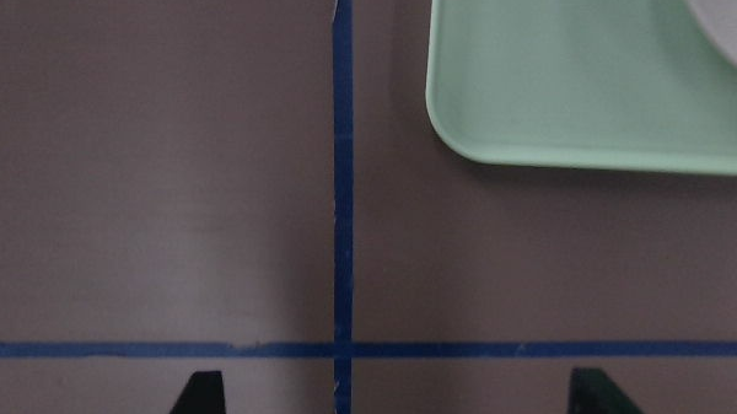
Prompt: my fingertips and the tray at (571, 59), less than 40 cm apart?
Response: Yep.

